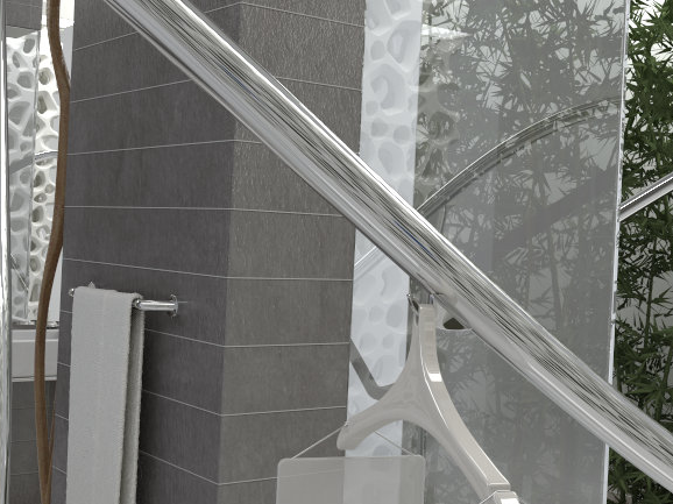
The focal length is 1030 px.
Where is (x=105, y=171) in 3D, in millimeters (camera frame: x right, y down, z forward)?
(-550, -191, 2431)

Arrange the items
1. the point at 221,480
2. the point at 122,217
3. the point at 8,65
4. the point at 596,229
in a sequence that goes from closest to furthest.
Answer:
the point at 221,480, the point at 122,217, the point at 596,229, the point at 8,65

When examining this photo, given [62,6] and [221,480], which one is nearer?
[221,480]

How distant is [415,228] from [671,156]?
4.33 m

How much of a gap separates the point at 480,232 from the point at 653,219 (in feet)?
10.5

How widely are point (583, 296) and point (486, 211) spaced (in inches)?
16.3

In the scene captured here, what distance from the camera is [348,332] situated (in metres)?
2.18

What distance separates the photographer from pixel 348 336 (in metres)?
2.18

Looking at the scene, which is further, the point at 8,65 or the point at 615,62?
the point at 8,65

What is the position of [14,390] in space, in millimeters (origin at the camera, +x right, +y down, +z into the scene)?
(-1290, 556, 4085)

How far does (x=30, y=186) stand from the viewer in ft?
13.8

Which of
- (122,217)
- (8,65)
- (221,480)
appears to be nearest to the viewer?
(221,480)

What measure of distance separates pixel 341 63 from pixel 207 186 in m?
0.38

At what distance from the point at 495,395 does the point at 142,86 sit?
3.57 ft

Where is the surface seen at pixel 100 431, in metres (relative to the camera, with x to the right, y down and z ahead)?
(-0.51, 0.39, 2.21)

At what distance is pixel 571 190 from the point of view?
261 cm

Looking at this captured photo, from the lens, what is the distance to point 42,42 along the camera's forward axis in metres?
4.22

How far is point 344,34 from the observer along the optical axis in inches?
84.2

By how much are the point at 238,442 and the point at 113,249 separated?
2.03 ft

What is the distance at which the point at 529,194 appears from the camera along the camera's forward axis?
2511 mm

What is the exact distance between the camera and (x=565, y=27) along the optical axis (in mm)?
2567

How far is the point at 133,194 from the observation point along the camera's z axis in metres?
2.31

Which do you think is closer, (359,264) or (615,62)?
(359,264)
